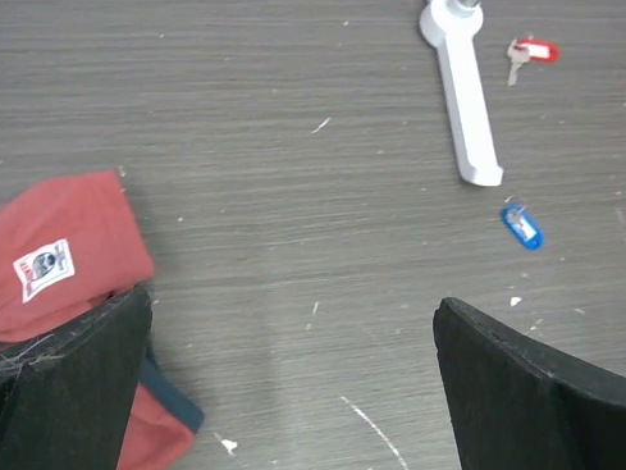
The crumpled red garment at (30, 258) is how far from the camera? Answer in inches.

13.8

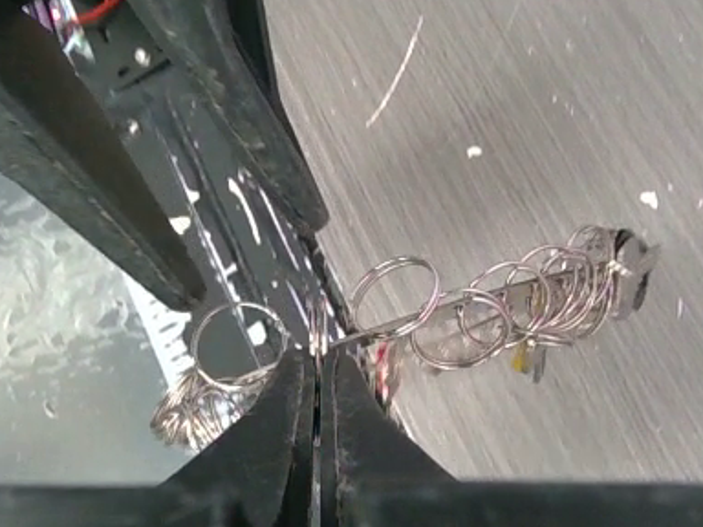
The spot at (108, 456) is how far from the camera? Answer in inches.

19.4

